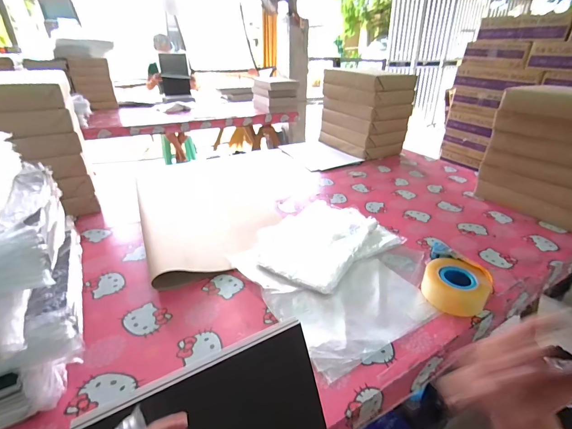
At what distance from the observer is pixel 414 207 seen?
1.034 meters

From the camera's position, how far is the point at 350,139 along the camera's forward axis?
4.841 feet

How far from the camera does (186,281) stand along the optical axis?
69.4 centimetres

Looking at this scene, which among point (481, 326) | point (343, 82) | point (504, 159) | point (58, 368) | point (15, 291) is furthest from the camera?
point (343, 82)

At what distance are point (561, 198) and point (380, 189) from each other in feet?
1.779

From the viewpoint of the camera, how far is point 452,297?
0.606 meters

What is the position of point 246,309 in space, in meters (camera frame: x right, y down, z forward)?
(-0.080, 0.192, 0.636)

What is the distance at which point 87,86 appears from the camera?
2.360 m

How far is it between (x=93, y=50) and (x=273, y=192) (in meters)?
2.107

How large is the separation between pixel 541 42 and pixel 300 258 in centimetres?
178.1

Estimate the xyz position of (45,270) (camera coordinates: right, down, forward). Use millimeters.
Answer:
(-329, 76, 442)

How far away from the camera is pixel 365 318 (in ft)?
2.005

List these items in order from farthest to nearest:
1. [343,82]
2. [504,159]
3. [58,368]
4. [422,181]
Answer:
1. [343,82]
2. [422,181]
3. [504,159]
4. [58,368]

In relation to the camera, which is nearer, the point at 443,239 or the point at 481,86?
the point at 443,239

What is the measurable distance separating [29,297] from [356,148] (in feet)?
4.190

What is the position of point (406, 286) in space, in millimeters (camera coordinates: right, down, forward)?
(273, 163, 690)

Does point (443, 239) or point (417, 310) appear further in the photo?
point (443, 239)

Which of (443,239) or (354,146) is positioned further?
(354,146)

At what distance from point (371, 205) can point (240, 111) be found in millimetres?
1861

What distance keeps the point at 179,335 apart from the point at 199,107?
2.327 m

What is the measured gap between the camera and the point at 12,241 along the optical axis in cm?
41.1

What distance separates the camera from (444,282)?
619mm

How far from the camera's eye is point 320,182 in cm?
121.9
